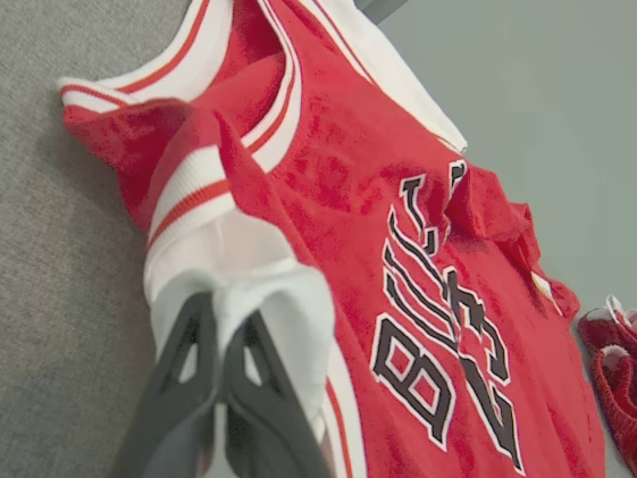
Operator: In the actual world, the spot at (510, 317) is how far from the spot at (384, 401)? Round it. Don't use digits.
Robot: nineteen centimetres
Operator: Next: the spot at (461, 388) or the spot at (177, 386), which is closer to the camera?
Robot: the spot at (177, 386)
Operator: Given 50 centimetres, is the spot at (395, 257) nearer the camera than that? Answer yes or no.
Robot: yes
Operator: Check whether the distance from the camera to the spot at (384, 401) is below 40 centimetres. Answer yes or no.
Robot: yes
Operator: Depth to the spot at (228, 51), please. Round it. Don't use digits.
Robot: twenty-five centimetres
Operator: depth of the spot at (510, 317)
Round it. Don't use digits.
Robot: thirty-seven centimetres
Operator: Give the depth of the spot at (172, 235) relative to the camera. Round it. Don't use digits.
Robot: twelve centimetres
